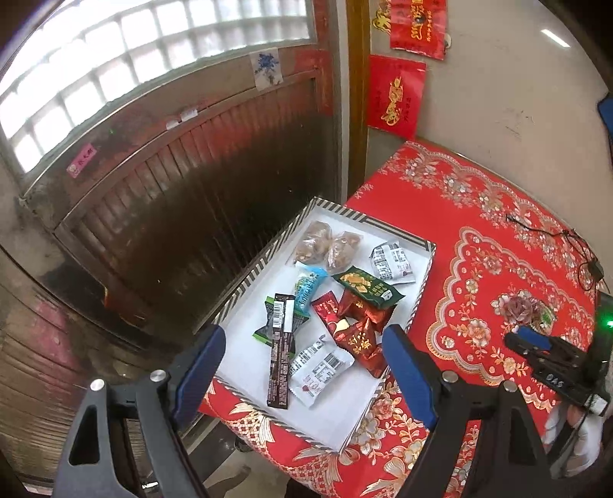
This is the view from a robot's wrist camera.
Input: Does pixel (469,219) or pixel (269,432) sit farther from the camera?
Output: pixel (469,219)
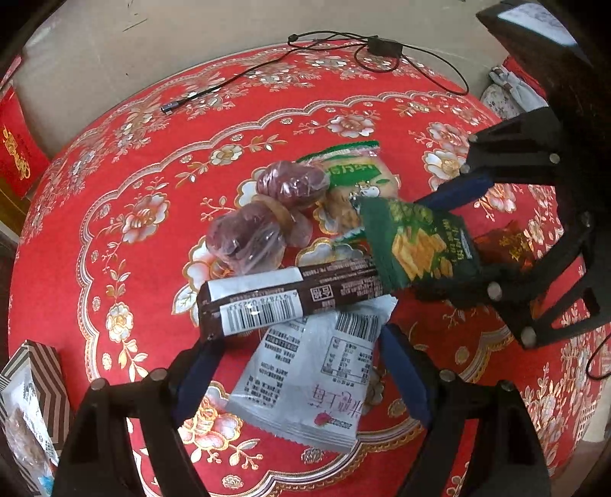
Input: Does pixel (451,198) or pixel (371,428) sit farther from the camera?
Output: pixel (451,198)
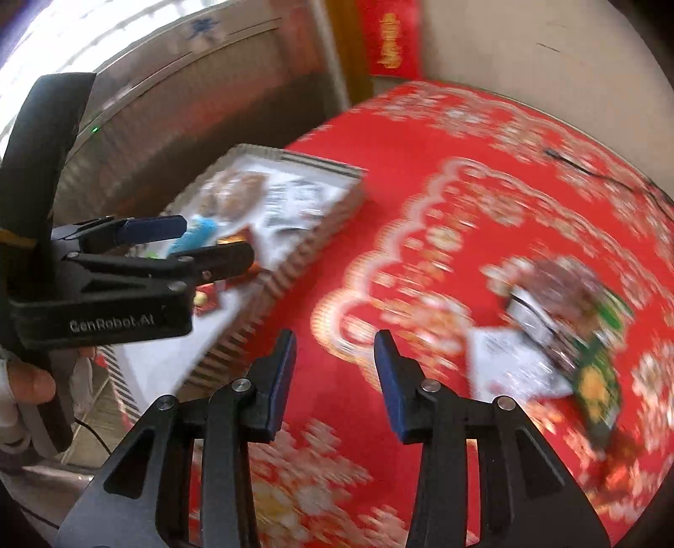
Input: Does pixel (258,319) or pixel (341,218) sit farther from the camera?
Output: pixel (341,218)
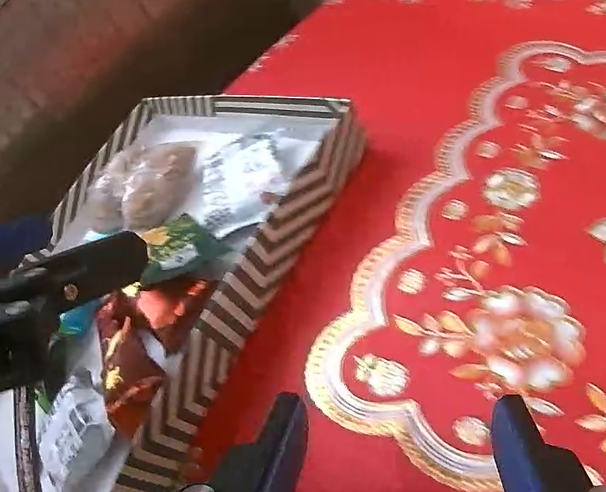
Input: Does pixel (407,14) or pixel (274,138) sit farther from the camera?
Output: pixel (407,14)
